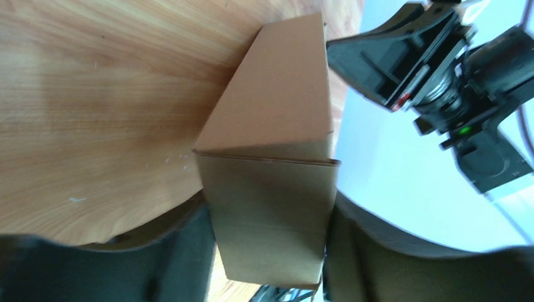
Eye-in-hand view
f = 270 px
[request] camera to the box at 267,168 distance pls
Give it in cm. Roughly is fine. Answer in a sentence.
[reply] The distance from the camera to the box at 267,168 is 10 cm.
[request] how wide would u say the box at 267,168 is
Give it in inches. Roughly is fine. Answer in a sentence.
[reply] In reality, the box at 267,168 is 2 in wide.
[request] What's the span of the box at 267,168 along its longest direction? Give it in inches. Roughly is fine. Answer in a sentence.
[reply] The maximum extent of the box at 267,168 is roughly 6 in.
